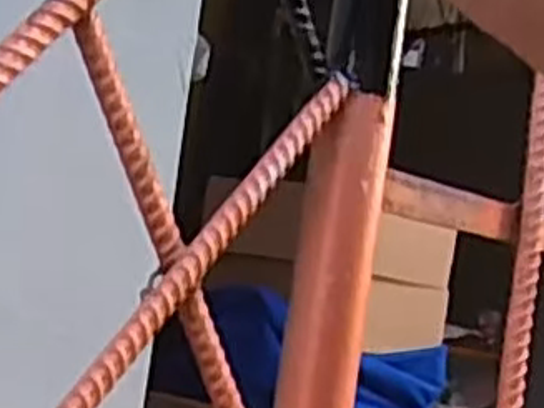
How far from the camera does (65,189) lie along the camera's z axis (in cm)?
45.2

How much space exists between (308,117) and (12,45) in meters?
0.126

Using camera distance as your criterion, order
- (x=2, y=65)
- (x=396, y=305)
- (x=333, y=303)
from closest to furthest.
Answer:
(x=2, y=65)
(x=333, y=303)
(x=396, y=305)

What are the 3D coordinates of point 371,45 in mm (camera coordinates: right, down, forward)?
(42, -66, 440)

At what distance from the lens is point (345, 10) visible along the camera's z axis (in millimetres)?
441

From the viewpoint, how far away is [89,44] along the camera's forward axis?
0.364 meters

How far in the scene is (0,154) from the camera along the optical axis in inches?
17.19

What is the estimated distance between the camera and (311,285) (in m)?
0.432

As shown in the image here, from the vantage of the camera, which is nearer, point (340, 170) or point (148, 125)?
point (340, 170)

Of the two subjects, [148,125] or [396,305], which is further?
[396,305]

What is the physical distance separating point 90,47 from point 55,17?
2.1 cm

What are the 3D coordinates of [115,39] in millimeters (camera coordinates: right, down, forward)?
(-77, -81, 523)

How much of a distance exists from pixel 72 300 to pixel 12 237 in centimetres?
3.9

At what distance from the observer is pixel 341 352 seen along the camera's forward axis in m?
0.426

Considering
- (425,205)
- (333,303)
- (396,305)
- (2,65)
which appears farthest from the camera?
(396,305)

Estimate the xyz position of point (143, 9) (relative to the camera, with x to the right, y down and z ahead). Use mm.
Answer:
(-64, -97, 526)

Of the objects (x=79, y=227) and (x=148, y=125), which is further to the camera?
(x=148, y=125)

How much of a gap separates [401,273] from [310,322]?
0.872 metres

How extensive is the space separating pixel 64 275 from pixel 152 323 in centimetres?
10.1

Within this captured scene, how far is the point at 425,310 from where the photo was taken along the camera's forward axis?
4.239 feet

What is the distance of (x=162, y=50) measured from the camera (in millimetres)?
526

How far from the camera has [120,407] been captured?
49.7 centimetres

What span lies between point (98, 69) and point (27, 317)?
137 mm
